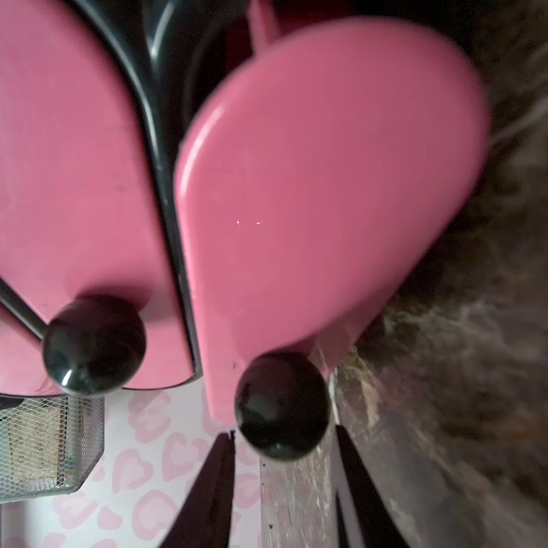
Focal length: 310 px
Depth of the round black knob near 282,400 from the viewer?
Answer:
8.6 centimetres
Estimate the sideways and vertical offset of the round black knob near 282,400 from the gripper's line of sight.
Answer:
0.1 centimetres to the right, 2.0 centimetres up
